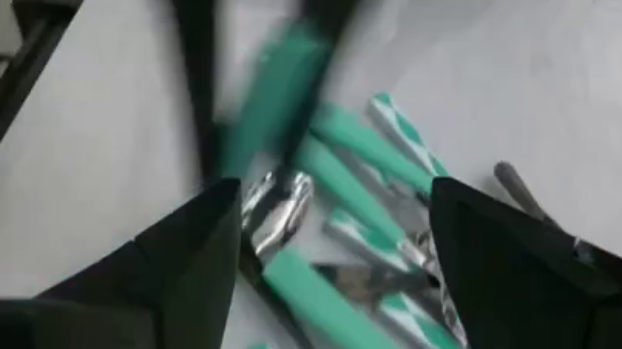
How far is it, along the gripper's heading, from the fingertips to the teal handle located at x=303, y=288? Close to 3.7 inches.
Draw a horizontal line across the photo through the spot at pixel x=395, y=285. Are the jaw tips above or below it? In the photo, the jaw tips are above the spot at pixel x=395, y=285.
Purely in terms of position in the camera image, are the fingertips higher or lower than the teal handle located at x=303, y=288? The fingertips are higher in the camera image.
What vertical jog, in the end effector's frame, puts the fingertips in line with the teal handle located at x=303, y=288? A correction of 4.1 inches down.
